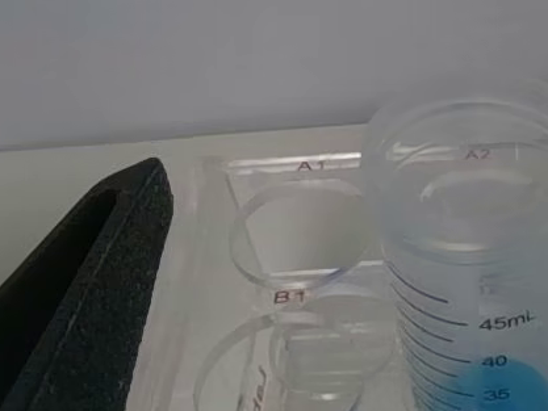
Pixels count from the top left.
Can you estimate how far the point at column 221, row 145 is from the point at column 53, row 30 in metres?
Answer:
Roughly 0.070 m.
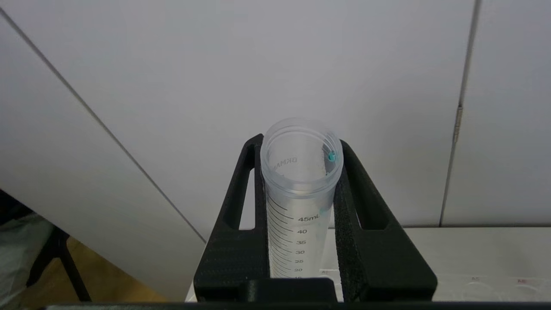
Can you estimate how far the point at column 392, row 290 is from the point at column 455, row 182 in metres?
Answer:
Roughly 0.338 m.
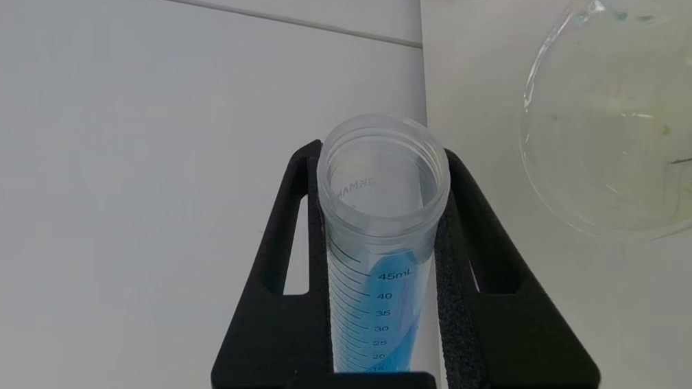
Can you estimate how far the point at column 668, row 162 is from the point at column 51, row 198 in metres?
Answer:
Roughly 0.383 m.
